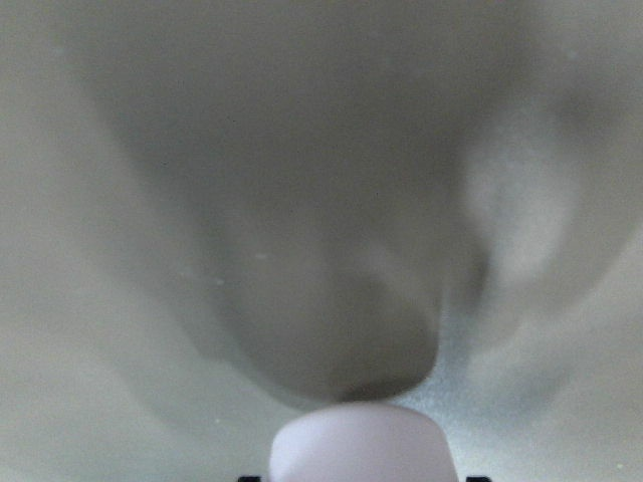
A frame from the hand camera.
closest to lens, the spot at pixel (571,167) or the spot at pixel (224,439) ... the spot at pixel (571,167)
nearest to cam (the spot at pixel (459,360)|the spot at pixel (347,295)) ... the spot at pixel (347,295)
the spot at pixel (364,135) range from camera ... 8.1 centimeters
distance camera to the spot at pixel (429,313) ... 12.1 centimeters
the spot at pixel (78,132) depth from viewpoint ... 8.2 centimeters
